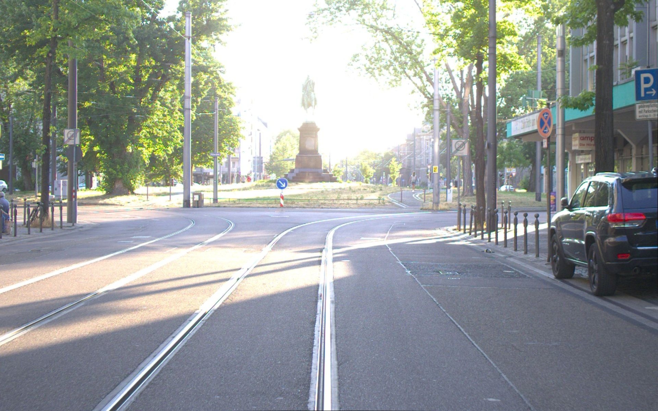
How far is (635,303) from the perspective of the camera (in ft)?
52.9

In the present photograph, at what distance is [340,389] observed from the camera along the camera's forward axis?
29.2ft

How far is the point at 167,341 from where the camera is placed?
11.4 meters

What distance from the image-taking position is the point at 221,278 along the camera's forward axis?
1894 centimetres

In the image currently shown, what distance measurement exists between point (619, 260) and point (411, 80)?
61.1 meters

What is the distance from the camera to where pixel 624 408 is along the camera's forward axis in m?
8.36

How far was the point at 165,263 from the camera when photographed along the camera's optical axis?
873 inches

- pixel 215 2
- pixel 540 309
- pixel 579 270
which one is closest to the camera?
pixel 540 309

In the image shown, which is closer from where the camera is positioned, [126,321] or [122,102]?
[126,321]

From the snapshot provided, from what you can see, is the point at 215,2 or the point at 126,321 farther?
the point at 215,2

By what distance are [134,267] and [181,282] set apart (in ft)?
10.3

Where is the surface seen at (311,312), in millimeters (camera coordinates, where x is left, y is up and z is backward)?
(186, -1334, -14227)

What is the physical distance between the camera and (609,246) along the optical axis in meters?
16.7

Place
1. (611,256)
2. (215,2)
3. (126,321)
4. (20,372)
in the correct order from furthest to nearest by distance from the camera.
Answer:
(215,2) → (611,256) → (126,321) → (20,372)

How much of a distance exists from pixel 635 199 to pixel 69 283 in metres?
8.35

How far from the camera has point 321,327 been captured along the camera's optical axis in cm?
1267

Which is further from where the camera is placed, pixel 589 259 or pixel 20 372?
pixel 589 259

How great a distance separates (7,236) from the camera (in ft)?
108

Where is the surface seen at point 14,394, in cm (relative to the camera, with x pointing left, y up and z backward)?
(228, -140, -858)

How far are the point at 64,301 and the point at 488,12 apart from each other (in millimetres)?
27086

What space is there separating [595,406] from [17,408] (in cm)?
403

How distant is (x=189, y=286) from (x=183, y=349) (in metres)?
6.33

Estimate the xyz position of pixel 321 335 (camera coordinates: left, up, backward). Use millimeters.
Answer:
(48, -1365, -11975)
